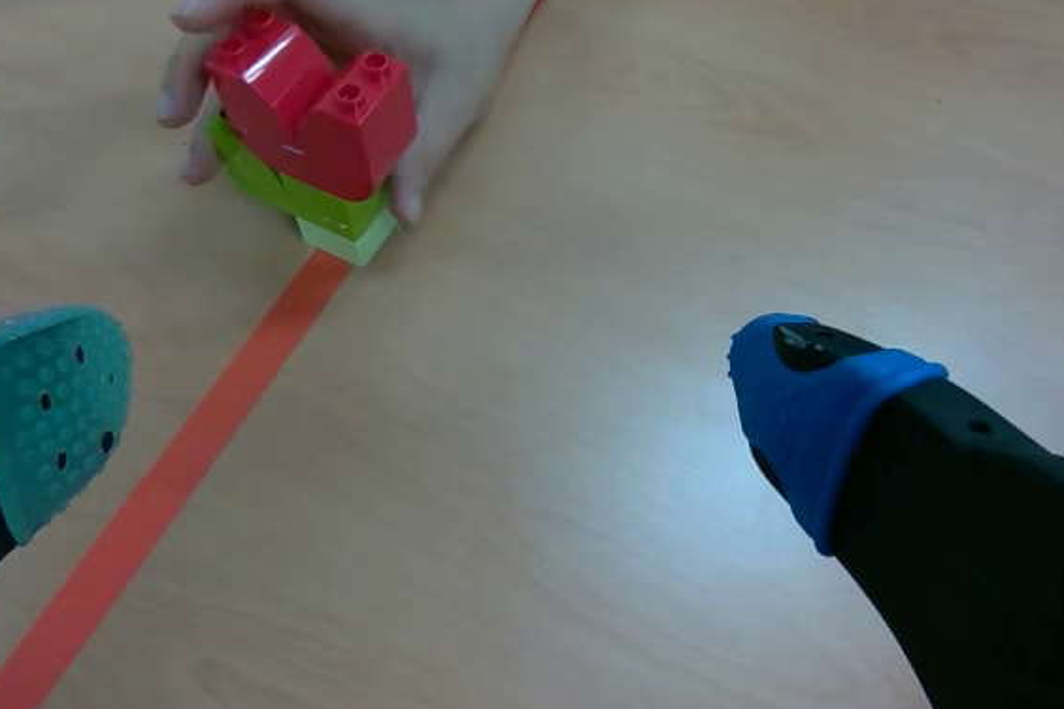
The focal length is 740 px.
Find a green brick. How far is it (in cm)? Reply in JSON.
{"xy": [348, 217], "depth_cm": 29.3}
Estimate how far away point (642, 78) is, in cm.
38.7
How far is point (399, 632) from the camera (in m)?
0.258
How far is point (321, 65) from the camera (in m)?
0.259
